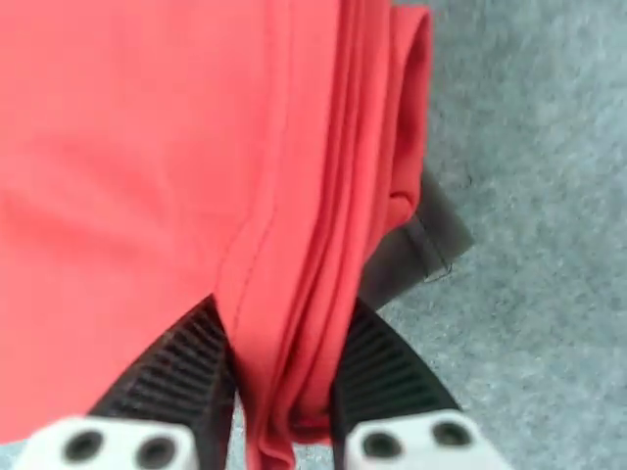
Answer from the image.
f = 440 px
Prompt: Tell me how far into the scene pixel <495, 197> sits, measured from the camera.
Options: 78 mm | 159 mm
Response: 159 mm

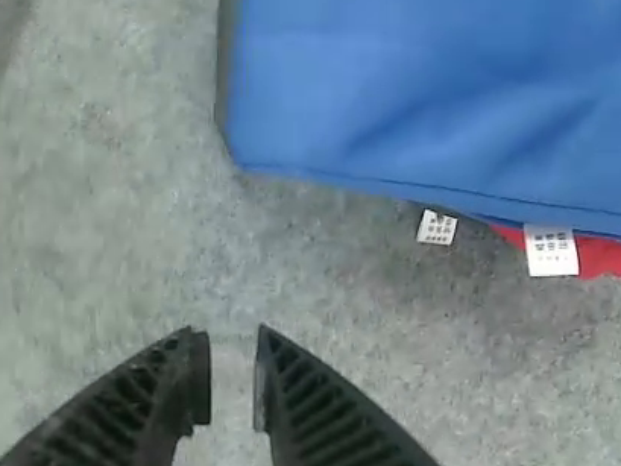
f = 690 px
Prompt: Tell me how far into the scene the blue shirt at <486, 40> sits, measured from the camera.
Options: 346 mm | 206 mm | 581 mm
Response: 206 mm

